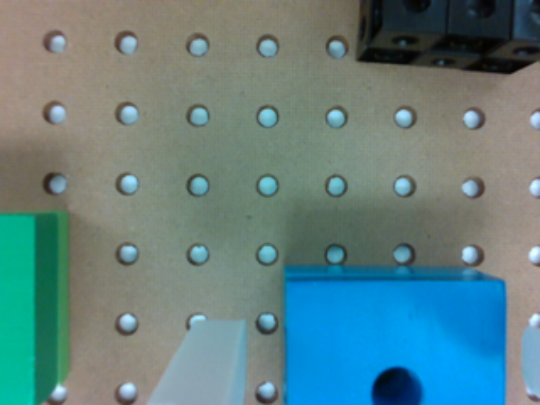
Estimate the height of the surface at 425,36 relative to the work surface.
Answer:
33 millimetres
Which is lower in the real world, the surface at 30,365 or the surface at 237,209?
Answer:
the surface at 237,209
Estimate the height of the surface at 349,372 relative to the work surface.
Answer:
31 millimetres
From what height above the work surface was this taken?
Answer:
190 millimetres
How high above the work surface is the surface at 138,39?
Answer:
0 millimetres
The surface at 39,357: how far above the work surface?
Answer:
27 millimetres
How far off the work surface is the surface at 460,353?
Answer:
30 millimetres
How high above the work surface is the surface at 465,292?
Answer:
31 millimetres
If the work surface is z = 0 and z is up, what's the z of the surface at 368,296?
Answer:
31 millimetres
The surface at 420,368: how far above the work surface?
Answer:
30 millimetres
